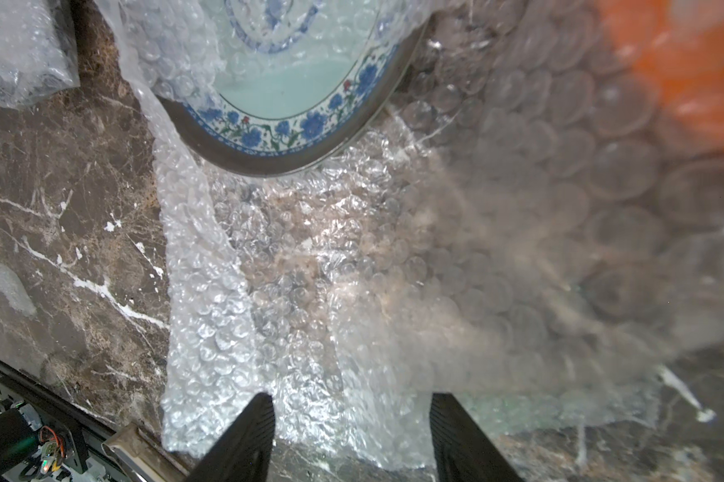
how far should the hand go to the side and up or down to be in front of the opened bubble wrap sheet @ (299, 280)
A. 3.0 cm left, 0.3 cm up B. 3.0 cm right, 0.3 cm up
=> A
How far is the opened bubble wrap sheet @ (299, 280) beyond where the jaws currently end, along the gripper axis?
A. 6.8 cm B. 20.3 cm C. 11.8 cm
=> A
